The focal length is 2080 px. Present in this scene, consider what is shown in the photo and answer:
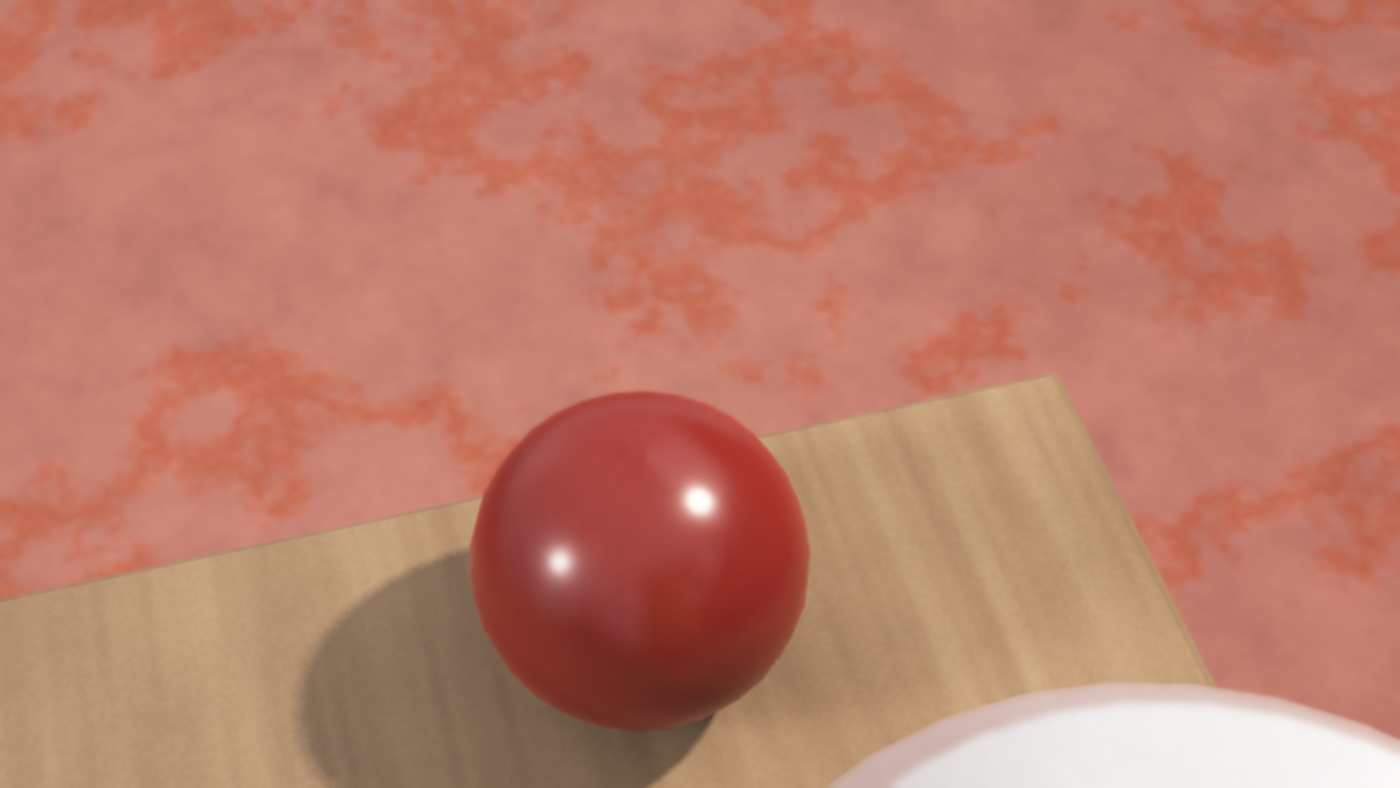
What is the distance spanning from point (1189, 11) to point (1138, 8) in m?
0.038

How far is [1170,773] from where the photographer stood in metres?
0.131

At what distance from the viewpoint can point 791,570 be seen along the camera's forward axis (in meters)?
0.253

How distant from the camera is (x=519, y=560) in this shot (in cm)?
24.7

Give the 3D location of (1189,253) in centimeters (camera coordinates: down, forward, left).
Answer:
(-9.5, 140.3, -32.9)

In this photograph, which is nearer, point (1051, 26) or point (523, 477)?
point (523, 477)

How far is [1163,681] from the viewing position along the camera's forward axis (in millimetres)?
278

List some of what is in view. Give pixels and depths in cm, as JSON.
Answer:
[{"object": "ball", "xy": [640, 560], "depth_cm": 24.2}]

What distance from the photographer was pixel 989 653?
28.0cm

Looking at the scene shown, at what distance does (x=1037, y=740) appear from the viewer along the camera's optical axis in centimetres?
13.2

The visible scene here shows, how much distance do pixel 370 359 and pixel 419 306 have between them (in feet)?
0.176

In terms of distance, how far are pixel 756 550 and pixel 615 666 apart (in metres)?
0.022

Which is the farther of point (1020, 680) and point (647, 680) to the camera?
point (1020, 680)

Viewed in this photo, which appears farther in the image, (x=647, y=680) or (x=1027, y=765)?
(x=647, y=680)

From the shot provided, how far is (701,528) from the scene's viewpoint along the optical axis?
24.4 cm

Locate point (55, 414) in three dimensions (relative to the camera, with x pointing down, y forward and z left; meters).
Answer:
(0.013, 1.309, 0.405)

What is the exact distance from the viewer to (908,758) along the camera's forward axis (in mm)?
133
